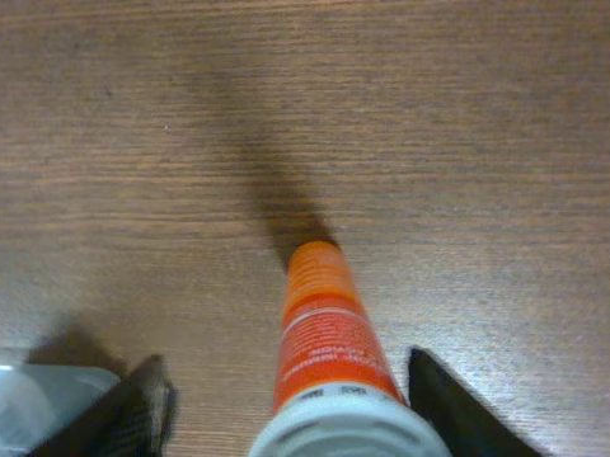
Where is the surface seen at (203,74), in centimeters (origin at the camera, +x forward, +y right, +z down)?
(17.9, -4.5, -6.9)

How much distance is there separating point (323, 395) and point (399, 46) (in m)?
0.159

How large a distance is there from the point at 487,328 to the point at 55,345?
0.707 feet

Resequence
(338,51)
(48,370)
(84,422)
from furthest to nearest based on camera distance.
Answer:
1. (48,370)
2. (338,51)
3. (84,422)

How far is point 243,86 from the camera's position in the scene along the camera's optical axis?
18.1 centimetres

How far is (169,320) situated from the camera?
0.657ft

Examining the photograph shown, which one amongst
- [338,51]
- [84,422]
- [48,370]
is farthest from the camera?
[48,370]

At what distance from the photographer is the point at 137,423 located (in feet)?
0.238

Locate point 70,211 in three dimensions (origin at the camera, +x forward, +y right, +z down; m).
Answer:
(0.190, -0.113, -0.008)

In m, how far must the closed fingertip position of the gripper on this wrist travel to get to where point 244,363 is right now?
0.117

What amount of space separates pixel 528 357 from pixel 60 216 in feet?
0.771

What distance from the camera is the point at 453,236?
0.636 ft

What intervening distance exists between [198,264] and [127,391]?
0.126m

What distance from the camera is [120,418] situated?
0.065 meters

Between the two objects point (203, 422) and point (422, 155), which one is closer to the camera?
point (422, 155)

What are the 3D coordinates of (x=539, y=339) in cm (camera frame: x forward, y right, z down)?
(20.3, 11.0, 5.3)

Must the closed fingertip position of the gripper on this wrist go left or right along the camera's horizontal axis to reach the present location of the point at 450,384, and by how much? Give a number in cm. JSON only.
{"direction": "right", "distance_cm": 3.5}

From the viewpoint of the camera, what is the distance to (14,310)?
19.9 cm

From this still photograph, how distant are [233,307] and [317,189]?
0.230ft

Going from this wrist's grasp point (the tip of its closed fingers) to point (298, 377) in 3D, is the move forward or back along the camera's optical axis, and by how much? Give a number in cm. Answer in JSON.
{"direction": "back", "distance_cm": 2.0}

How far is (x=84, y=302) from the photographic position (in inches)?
7.81

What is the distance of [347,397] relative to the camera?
6.3 centimetres

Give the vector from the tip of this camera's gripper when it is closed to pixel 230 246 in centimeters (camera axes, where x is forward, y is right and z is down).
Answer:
(9.9, -2.7, -2.6)

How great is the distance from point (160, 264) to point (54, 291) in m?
0.058

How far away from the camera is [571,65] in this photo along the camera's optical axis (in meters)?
0.181

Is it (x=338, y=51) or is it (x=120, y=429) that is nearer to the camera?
(x=120, y=429)
